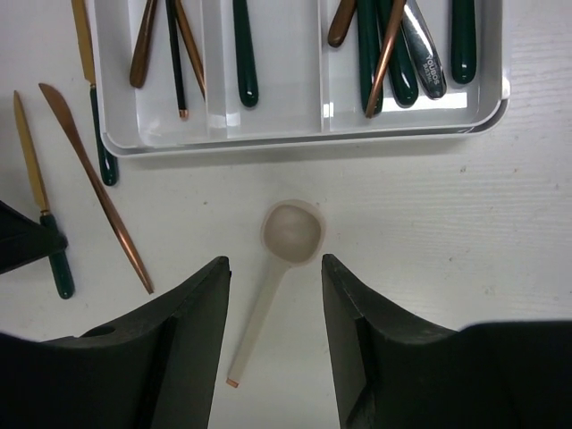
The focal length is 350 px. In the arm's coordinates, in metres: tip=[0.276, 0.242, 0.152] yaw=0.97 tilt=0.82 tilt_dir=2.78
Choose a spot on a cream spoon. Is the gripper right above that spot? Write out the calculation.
Cream spoon: at (284, 250)
Where the gripper would land: (318, 232)
Error right in the picture ≈ -0.025 m
Error up in the picture ≈ -0.015 m
Picture right, in the arm's axes = (cos(yaw), sin(yaw)) = (cos(0.97), sin(0.97)) = (0.565, 0.825)
Picture up, in the arm's axes = (-sin(yaw), cos(yaw)) = (-0.825, 0.565)
Move = error right × picture right + error up × picture up = -0.025 × (0.565, 0.825) + (-0.015) × (-0.825, 0.565) = (-0.002, -0.029) m
Goal = tip + move = (0.276, 0.242) + (-0.002, -0.029) = (0.274, 0.213) m
Distance to move = √((-0.002)² + (-0.029)²) = 0.029 m
Lined up (within 0.02 m)? 0.029 ≥ 0.02, so no
